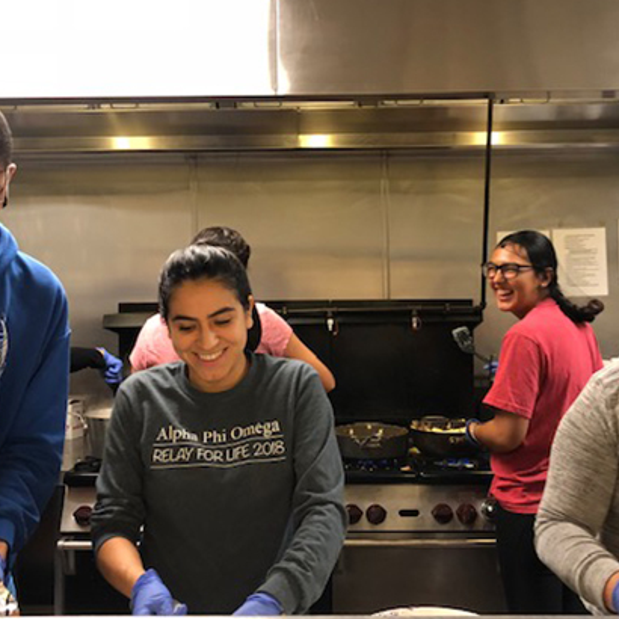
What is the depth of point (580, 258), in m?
2.855
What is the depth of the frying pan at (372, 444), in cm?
229.5
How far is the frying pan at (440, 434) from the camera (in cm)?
232.0
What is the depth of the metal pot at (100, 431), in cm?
240.0
